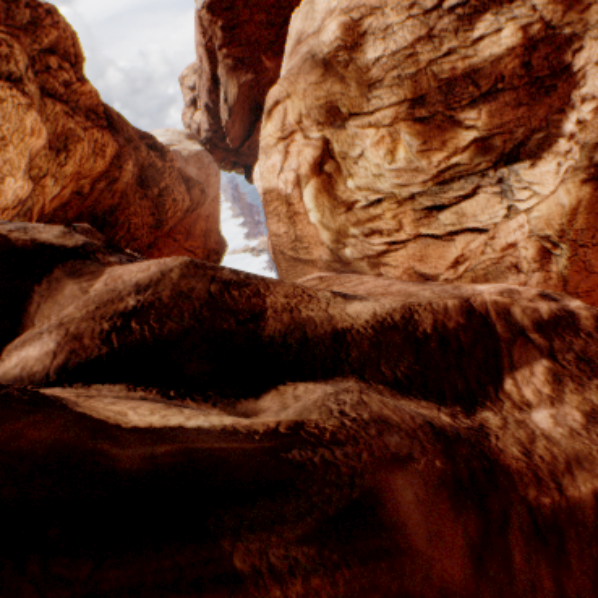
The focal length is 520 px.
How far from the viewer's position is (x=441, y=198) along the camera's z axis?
81.1 feet

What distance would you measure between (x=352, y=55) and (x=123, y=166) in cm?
1763

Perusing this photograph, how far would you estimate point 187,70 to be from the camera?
74329 millimetres

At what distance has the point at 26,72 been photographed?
28.4m

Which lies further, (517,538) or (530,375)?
(530,375)

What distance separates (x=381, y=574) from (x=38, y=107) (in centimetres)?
3139

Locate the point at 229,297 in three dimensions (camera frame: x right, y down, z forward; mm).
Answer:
(-776, 17, 5884)

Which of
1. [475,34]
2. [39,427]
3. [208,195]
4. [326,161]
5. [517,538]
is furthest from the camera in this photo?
[208,195]

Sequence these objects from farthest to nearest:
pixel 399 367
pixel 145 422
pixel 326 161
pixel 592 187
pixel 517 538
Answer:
pixel 326 161 → pixel 592 187 → pixel 399 367 → pixel 517 538 → pixel 145 422

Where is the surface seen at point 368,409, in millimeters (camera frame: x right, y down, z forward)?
(611, 980, 4428)

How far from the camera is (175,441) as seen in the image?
3.33m

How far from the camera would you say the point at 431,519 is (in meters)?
3.78

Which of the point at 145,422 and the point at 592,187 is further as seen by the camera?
the point at 592,187

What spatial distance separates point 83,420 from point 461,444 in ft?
10.5

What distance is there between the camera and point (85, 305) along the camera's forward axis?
5.83 meters

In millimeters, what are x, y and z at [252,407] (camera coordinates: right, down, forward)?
(-470, 1116, 5138)

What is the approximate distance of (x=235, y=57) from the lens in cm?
4701

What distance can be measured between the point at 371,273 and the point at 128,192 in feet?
64.8

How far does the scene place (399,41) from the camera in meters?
25.1

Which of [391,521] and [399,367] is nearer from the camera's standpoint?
[391,521]

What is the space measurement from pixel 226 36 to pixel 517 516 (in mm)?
49057

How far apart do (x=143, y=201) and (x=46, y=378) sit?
35352 millimetres

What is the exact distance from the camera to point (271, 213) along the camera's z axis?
29411 millimetres
